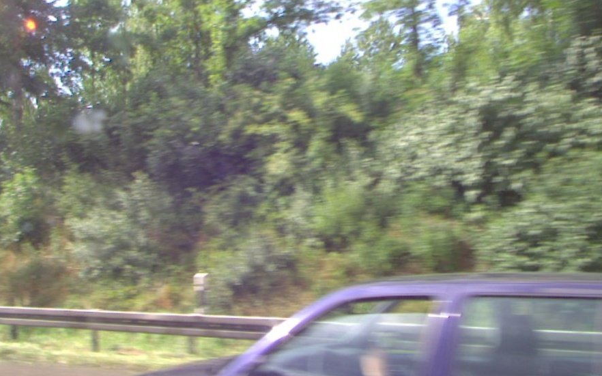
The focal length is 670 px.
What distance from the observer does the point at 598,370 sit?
11.9 ft

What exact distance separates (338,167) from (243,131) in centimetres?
355

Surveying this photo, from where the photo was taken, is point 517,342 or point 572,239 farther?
point 572,239

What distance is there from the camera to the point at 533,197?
11.4m

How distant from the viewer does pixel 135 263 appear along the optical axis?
14.6 meters

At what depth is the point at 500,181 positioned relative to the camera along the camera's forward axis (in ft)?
40.0

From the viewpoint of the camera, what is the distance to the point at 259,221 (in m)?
14.4

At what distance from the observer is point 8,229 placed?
17.6 metres

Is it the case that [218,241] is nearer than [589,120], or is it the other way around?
[589,120]

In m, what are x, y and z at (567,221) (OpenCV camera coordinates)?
(4.05, 0.51, 10.57)

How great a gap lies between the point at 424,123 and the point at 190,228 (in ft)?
18.8

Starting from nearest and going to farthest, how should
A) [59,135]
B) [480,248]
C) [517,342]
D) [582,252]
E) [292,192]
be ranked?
[517,342], [582,252], [480,248], [292,192], [59,135]

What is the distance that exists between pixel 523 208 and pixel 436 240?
159 cm

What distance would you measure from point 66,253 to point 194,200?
3.91 metres

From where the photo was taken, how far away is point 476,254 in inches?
472

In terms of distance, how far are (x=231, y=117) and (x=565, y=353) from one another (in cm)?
1494

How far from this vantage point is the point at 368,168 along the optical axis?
14450 millimetres

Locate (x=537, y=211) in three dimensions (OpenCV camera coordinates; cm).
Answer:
(378, 37, 1111)

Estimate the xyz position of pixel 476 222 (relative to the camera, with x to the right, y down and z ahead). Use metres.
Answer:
(3.13, 0.61, 12.29)

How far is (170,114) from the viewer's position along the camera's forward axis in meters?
18.5

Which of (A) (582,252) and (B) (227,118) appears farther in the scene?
(B) (227,118)

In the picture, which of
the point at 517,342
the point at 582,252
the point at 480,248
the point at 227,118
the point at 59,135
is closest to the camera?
the point at 517,342

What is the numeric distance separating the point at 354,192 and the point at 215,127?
5236 millimetres
